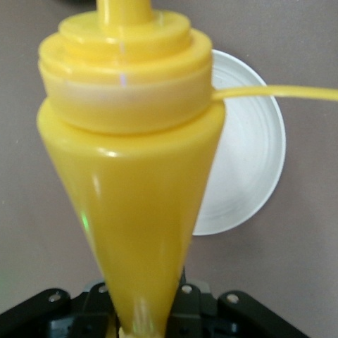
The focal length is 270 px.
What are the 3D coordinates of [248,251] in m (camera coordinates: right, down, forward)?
(0.092, 0.095, 0.315)

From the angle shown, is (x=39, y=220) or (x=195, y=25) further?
(x=39, y=220)

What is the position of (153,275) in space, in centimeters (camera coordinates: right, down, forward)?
(-0.6, 3.8, 9.8)

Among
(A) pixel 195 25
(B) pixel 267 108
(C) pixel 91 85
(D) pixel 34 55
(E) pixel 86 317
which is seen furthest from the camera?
(D) pixel 34 55

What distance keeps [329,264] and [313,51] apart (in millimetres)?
218

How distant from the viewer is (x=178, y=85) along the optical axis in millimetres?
101

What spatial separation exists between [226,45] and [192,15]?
48 millimetres

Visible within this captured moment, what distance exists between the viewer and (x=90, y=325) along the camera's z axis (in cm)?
8.9

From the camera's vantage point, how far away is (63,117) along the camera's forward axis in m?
0.08

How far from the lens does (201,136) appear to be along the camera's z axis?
0.13 m

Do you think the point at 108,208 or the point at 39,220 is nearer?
the point at 108,208

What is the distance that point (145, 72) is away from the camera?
7.7cm

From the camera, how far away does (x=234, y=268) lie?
0.33 meters

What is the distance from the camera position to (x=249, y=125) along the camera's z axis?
277 mm

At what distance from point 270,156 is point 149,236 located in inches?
8.33

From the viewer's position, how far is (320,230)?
0.928 feet

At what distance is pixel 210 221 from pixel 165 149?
23.5 centimetres
